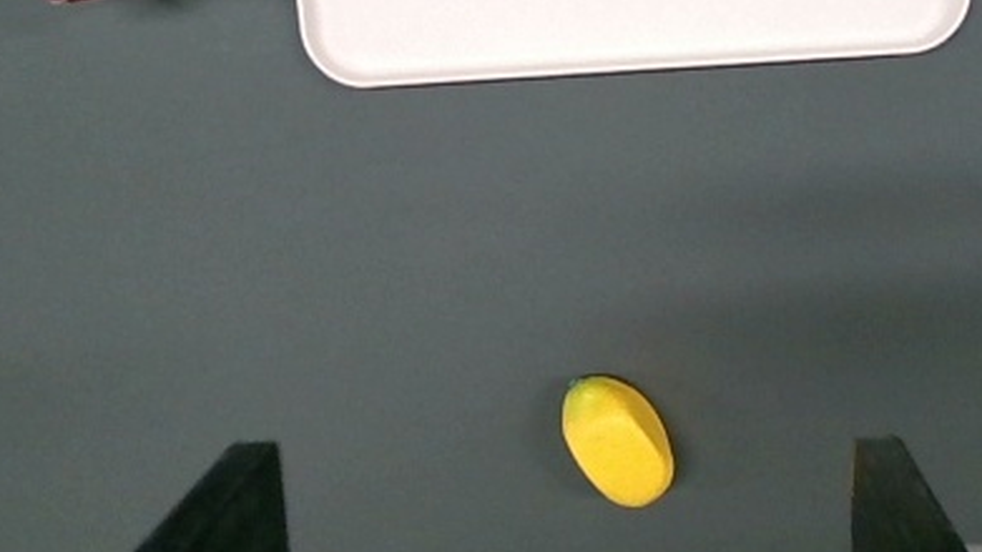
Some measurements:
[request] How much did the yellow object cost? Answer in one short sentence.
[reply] The photo can't tell me what it cost.
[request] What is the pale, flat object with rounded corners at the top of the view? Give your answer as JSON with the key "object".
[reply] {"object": "tray"}
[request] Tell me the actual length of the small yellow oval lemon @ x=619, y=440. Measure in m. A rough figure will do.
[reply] 0.08
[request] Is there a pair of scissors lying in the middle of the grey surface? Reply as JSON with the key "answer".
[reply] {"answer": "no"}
